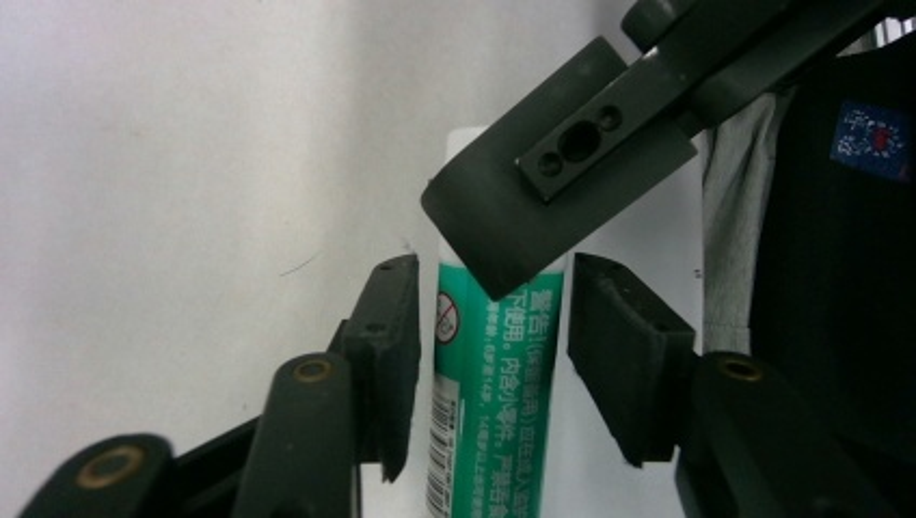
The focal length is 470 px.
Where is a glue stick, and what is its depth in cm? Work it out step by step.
Pixel: (493, 355)
Edge pixels: (435, 378), (549, 389)
Span in the image = sqrt((549 - 435)**2 + (389 - 378)**2) = 115 px
Physical span ~ 2.2 cm
Depth = focal length * physical span / span in the image = 470 * 2.2 / 115 = 9.0 cm
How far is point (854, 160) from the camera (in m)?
0.274
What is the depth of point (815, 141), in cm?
28.7
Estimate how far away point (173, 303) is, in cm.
14.2
